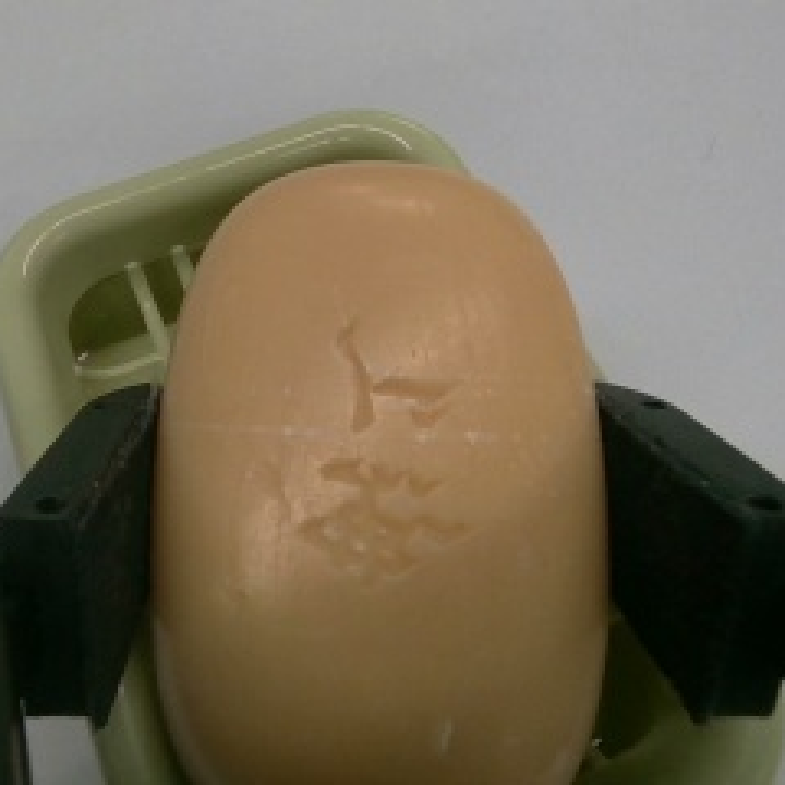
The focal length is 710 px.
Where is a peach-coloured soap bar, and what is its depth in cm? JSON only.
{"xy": [384, 528], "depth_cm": 7.4}
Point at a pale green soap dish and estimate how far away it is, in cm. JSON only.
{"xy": [93, 266], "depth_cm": 12.5}
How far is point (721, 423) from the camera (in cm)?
13.6
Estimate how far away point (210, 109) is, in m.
0.17
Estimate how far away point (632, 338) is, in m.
0.14
